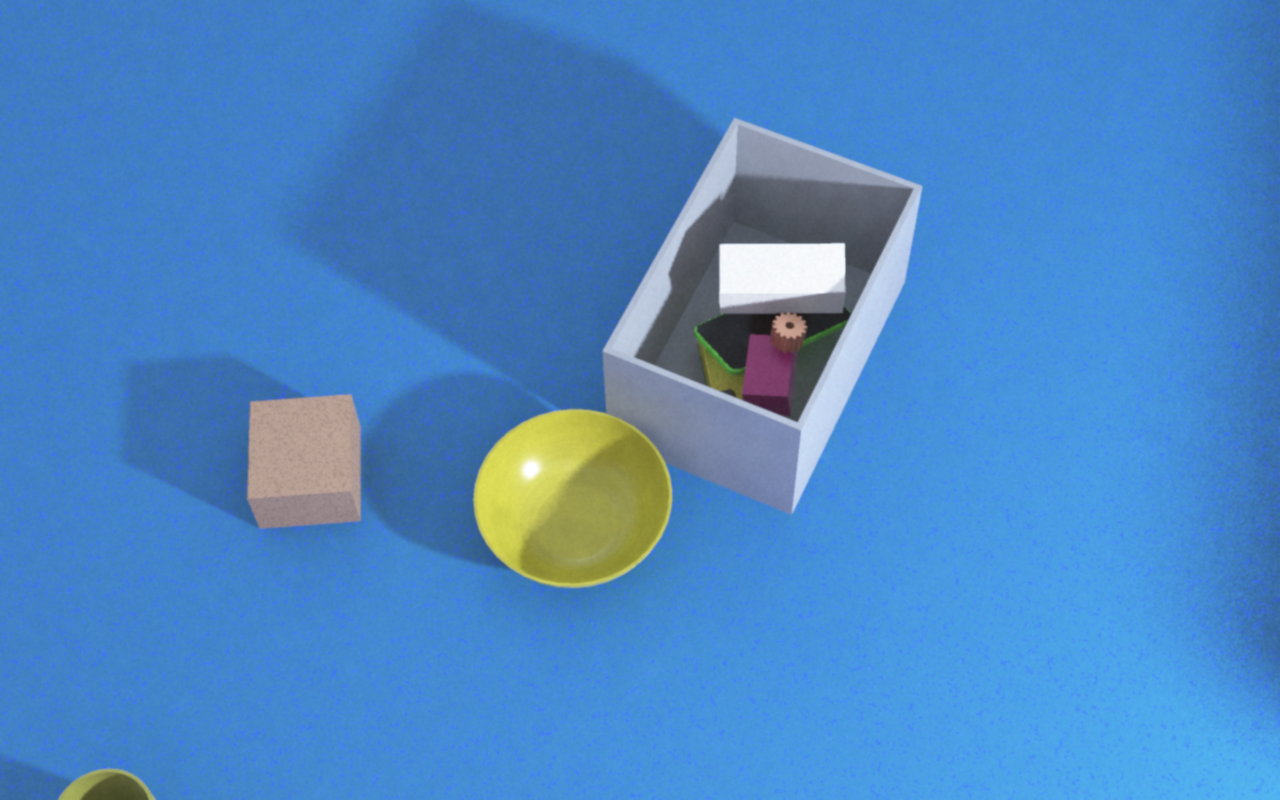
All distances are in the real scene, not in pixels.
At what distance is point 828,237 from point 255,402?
60.9 centimetres

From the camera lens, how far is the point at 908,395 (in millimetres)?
1966

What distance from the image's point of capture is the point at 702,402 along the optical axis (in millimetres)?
1794

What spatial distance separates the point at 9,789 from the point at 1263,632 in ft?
3.853

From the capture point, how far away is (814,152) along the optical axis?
1.910 meters

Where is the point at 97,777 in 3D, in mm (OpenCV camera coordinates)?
(-470, 327, 1680)

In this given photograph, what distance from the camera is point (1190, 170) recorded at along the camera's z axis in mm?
2100

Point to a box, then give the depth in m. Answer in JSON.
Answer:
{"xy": [304, 461], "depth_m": 1.865}

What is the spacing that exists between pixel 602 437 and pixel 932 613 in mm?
361

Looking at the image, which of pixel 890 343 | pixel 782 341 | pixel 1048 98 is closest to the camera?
pixel 782 341

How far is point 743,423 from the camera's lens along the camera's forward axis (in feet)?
5.878

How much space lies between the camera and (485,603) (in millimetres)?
1859

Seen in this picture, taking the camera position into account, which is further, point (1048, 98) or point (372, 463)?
point (1048, 98)

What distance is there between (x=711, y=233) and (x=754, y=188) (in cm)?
6.5

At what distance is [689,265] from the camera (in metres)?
1.963

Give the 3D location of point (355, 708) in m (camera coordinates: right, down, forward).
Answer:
(-0.265, 0.288, 1.808)

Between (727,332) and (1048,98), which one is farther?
(1048,98)

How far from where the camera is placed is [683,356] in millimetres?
1990
